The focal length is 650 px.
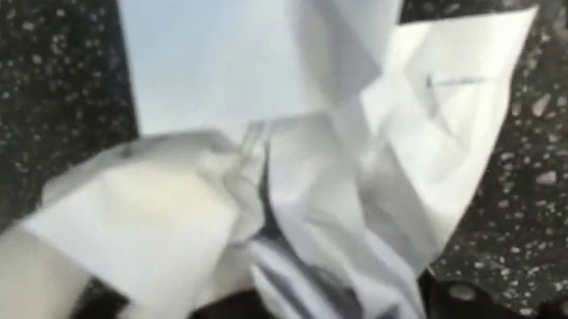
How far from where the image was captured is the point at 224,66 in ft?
0.284

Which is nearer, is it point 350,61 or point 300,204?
point 350,61

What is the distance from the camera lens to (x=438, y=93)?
0.145 m

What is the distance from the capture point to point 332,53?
0.301 feet

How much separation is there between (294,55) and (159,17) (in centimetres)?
1.9

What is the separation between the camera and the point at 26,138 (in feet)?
0.535

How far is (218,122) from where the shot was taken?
0.086 meters

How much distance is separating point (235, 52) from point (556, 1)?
0.087m

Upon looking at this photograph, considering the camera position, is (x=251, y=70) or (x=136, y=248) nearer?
(x=251, y=70)

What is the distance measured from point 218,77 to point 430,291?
0.073 m

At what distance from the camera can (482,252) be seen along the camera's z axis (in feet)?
0.606

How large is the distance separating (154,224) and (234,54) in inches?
1.68

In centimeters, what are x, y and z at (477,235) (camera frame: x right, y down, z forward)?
(5.0, 2.0, 18.1)

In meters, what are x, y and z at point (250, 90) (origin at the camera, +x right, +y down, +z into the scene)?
(-0.005, -0.009, 0.089)

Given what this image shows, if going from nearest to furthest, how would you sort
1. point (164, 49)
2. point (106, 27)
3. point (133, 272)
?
point (164, 49)
point (133, 272)
point (106, 27)

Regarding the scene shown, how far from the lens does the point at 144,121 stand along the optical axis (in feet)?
0.262

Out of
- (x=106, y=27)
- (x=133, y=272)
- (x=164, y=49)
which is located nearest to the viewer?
(x=164, y=49)

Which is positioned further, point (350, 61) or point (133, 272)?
point (133, 272)

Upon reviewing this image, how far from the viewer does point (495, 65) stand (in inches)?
5.83

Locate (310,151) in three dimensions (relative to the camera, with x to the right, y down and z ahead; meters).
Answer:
(0.005, -0.001, 0.131)

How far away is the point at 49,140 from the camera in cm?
16.3

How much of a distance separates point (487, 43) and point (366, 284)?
0.058 meters

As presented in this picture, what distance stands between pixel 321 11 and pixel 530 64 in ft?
0.260
